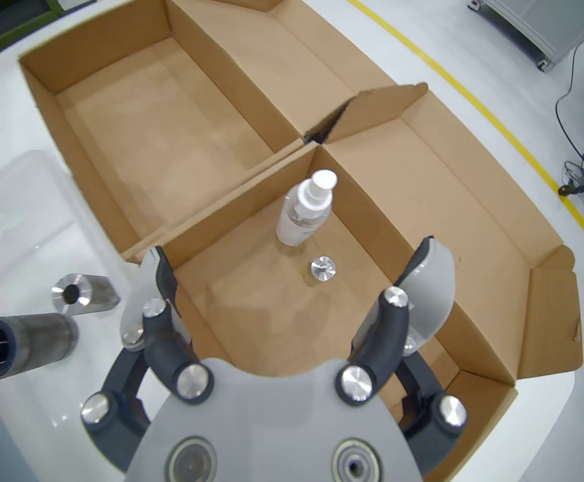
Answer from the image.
Prompt: With only the camera's flash lighting them and equally reflective surfaces, which should I tell someone will look dimmer, the upright spray bottle at (x=305, y=215) or the small metal disc at (x=322, y=267)?
Response: The small metal disc

Prompt: Which would a lidar pulse from the camera bounce back from later: the small metal disc at (x=322, y=267) or the upright spray bottle at (x=305, y=215)?
Response: The small metal disc

